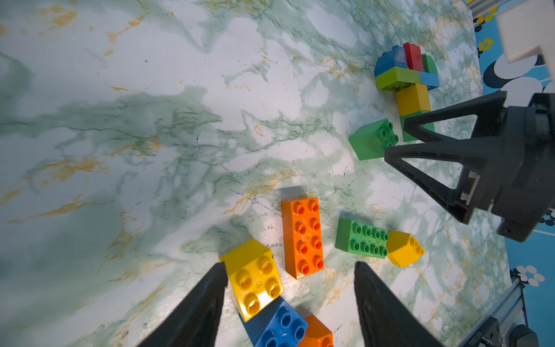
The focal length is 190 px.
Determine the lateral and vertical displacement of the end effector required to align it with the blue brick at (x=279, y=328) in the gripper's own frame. Left 0.5 cm, then down 7.3 cm.
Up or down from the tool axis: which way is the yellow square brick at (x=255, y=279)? Down.
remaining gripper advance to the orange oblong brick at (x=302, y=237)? Approximately 6.8 cm.
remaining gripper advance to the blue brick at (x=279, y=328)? Approximately 1.2 cm.
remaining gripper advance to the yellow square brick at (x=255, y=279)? Approximately 2.3 cm.
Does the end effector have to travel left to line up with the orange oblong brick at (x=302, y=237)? Nope.
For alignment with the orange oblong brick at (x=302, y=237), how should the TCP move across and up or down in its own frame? Right 1.5 cm, then down 4.9 cm.
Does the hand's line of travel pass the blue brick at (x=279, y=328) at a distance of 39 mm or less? Nope.
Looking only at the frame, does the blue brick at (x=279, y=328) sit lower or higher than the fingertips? Lower.
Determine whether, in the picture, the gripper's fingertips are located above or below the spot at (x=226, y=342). Above.
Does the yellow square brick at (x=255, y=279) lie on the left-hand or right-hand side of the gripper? Left.
